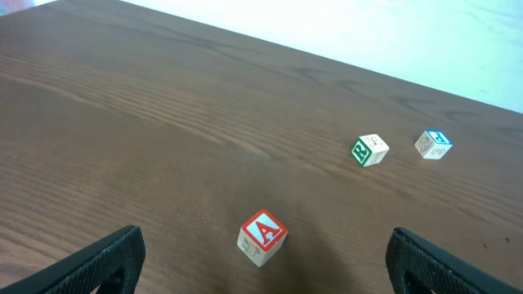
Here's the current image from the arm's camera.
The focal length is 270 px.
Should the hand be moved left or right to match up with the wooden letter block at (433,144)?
To bring the tool in line with the wooden letter block at (433,144), nudge it right.
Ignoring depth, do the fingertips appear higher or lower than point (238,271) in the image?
In the image, the fingertips appear higher than point (238,271).
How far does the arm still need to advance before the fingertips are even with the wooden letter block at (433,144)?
Measured along the approach axis, the fingertips are short of the wooden letter block at (433,144) by 25.9 centimetres.
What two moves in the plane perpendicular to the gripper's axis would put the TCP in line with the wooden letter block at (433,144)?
In the gripper's own frame, pointing the fingers straight at the wooden letter block at (433,144) calls for a shift of 23.5 centimetres to the right and 8.4 centimetres down.
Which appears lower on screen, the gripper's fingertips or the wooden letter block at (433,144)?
The gripper's fingertips are lower in the picture.
